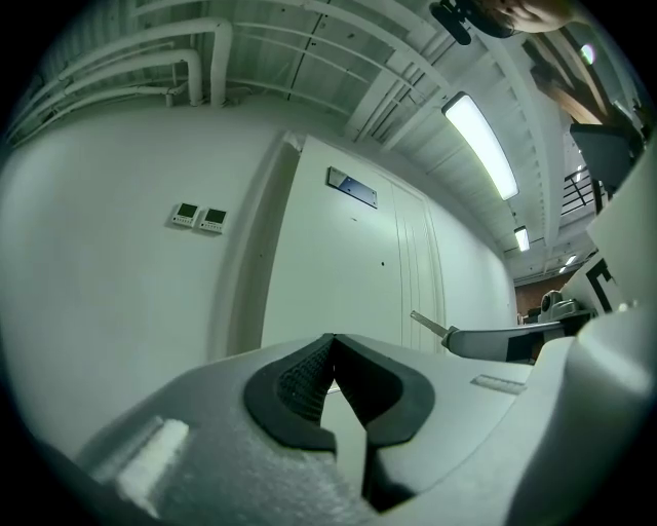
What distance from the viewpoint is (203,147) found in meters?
0.462

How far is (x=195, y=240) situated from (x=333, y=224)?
463 millimetres

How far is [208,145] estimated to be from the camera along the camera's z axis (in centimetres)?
47.3

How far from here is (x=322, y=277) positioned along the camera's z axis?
477 millimetres

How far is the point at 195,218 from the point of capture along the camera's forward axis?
15.87 inches

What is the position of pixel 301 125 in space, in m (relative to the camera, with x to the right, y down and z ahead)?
(-0.162, -0.776, 0.717)

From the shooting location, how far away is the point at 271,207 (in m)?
0.521

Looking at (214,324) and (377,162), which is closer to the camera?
(214,324)

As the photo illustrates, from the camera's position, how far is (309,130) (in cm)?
73.0

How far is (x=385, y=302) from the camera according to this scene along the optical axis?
580 millimetres

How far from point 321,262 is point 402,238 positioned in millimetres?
485

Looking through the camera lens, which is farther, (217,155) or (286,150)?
(286,150)

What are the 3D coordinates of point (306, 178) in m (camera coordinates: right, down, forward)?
(-0.087, -0.310, 0.539)

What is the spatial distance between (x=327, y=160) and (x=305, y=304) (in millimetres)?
604

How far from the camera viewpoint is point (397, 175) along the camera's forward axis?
96.5 cm

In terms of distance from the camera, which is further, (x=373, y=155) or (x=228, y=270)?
(x=373, y=155)

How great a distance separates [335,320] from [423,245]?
2.332ft
